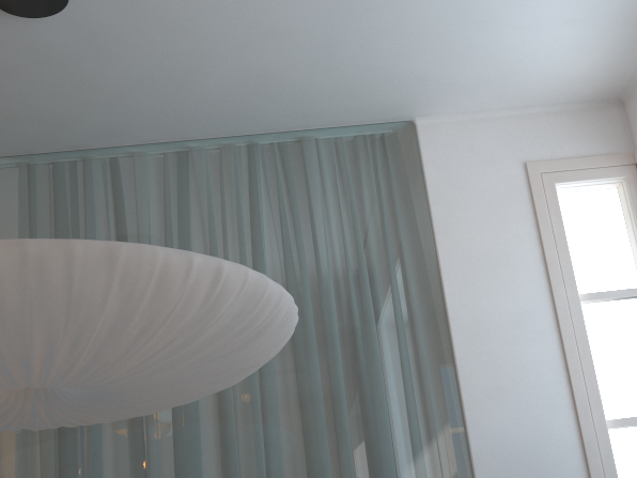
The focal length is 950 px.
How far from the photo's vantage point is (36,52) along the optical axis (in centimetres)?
338

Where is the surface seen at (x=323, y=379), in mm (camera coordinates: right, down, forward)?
(20, 560, 3773)

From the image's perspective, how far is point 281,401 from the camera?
374cm

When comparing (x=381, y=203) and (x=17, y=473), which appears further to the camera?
(x=381, y=203)

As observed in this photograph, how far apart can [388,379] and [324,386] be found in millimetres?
259

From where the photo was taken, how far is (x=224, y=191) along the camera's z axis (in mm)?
4049

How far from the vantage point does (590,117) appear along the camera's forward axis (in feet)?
13.8

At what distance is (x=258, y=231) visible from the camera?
399 cm

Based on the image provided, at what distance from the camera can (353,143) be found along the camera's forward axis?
13.6 ft

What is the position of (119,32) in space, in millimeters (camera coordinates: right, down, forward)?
(-693, -718, 3318)

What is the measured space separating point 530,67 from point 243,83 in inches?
46.4

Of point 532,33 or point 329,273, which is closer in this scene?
point 532,33

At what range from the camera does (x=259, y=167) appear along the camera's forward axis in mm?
4093

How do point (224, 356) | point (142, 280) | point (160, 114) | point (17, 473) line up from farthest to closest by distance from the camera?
1. point (160, 114)
2. point (17, 473)
3. point (224, 356)
4. point (142, 280)

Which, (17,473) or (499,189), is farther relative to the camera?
(499,189)

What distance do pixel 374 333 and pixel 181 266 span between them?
6.02 feet

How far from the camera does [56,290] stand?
79.0 inches

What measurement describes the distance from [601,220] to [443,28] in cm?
2915

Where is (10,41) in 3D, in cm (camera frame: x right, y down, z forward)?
(-106, -68, 329)

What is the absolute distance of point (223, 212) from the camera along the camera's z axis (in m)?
4.02

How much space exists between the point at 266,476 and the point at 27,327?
5.85 ft

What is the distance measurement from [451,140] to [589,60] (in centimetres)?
67

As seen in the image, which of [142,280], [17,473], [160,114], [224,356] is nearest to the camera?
[142,280]
